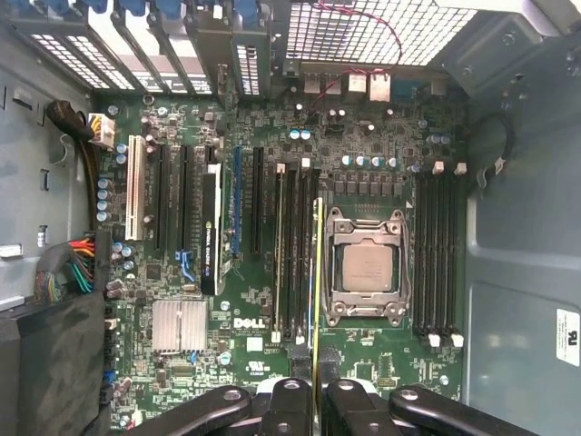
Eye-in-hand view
Point (54, 264) — depth? Answer in millimeters. Leave out the unit.

237

Report the point-to-point distance between point (261, 27) and point (232, 413). Answer in millimeters. Leave out the unit.

195

Say the depth of point (411, 88). Answer in millimeters. Leave out the unit.

315

Depth estimate for point (181, 167), please. Answer in millimeters. Leave out the unit.

303

Compared with point (72, 419), is point (232, 413) closer to the camera?

yes

Is it more than 80 mm from the camera to point (261, 27)?

yes

What distance separates point (101, 400) from the camera? Answer in millimeters. Leave out the unit.

291

